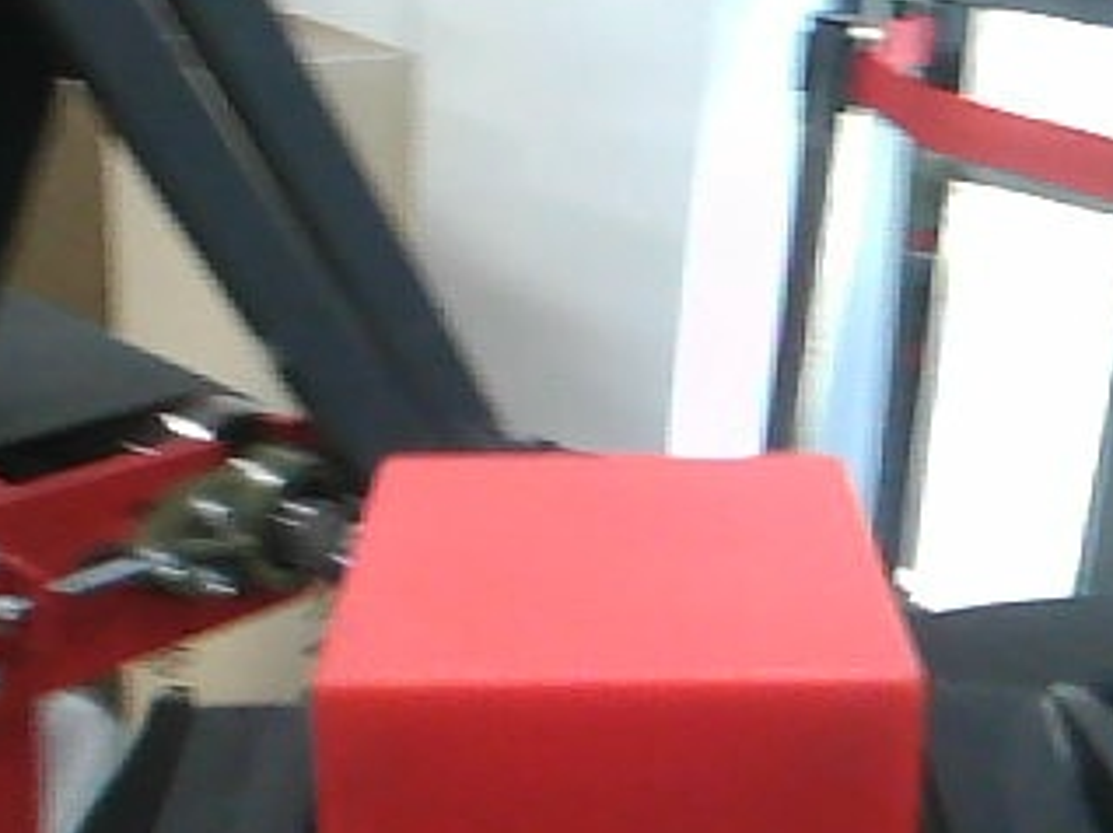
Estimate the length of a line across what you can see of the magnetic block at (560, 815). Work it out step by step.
Actual size ≈ 3.2 cm
Endpoints: (316, 815), (922, 815)
Size in the image = 922 - 316 = 606 px
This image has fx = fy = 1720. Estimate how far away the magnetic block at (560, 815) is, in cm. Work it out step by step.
Distance = focal length × actual size / size in the image = 1720 × 3.2 / 606 = 9.1 cm
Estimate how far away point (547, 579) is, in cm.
10.0
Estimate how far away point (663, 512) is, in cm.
10.9
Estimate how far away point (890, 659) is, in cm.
9.2
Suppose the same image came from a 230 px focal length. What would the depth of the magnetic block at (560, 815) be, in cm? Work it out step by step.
Distance = focal length × actual size / size in the image = 230 × 3.2 / 606 = 1.2 cm
